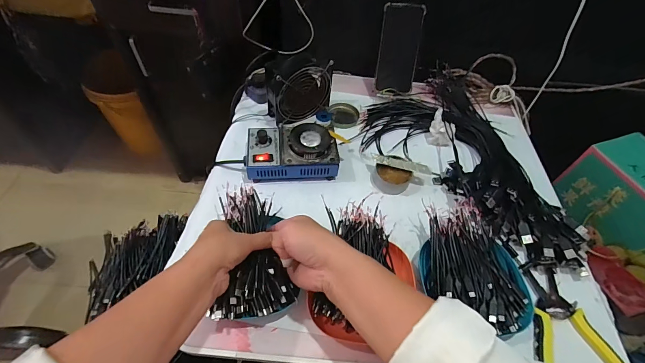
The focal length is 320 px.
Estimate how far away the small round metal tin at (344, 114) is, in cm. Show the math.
Edges: (329, 111), (359, 112)
Physical size ≈ 6.1 cm
Size in pixels = √((359 − 329)² + (112 − 111)²) = 30 px
Depth = focal length × physical size ÷ size in pixels = 320 × 6.1 ÷ 30 = 65.1 cm
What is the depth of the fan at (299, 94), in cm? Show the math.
Edges: (299, 54), (299, 121)
Physical size ≈ 12.7 cm
Size in pixels = 121 − 54 = 67 px
Depth = focal length × physical size ÷ size in pixels = 320 × 12.7 ÷ 67 = 60.7 cm
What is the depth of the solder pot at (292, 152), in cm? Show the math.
Edges: (244, 159), (339, 154)
Physical size ≈ 16.2 cm
Size in pixels = √((339 − 244)² + (159 − 154)²) = 95 px
Depth = focal length × physical size ÷ size in pixels = 320 × 16.2 ÷ 95 = 54.6 cm
